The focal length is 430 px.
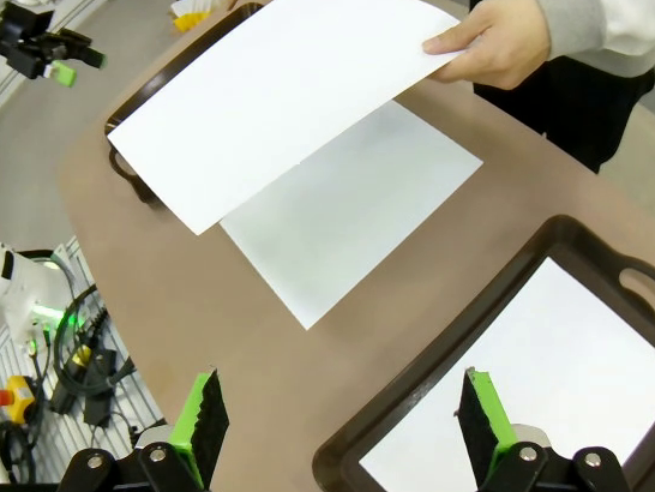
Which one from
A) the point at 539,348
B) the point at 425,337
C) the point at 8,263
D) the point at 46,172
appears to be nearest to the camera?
the point at 539,348

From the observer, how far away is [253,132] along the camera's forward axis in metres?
0.35

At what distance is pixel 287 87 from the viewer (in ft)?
1.20

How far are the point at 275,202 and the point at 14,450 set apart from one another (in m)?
0.84

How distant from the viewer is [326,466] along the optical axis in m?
0.40

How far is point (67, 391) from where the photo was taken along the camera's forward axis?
71.0cm

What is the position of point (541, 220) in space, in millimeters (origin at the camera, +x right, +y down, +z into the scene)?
(246, -31, 455)

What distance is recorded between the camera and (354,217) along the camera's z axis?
52.9 cm

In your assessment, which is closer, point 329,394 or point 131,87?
point 329,394

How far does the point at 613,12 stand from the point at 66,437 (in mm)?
1066

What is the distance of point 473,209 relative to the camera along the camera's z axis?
0.49m

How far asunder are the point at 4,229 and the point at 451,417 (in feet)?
9.25

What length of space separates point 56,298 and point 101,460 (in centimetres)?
84.9

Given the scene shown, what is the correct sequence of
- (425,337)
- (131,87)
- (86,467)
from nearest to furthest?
(86,467), (425,337), (131,87)

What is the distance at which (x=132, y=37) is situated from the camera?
2567mm

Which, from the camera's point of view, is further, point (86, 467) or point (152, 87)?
point (152, 87)

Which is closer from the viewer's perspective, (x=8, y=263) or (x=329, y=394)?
(x=329, y=394)

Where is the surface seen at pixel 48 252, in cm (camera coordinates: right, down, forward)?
(-65.4, 1.2, 86.7)

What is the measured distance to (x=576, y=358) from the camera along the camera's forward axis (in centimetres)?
38.2

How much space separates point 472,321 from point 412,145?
0.793 ft

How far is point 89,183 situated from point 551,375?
80.3 centimetres

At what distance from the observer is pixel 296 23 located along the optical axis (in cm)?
40.2

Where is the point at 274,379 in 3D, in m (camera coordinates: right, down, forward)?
(-0.062, 0.153, 0.479)
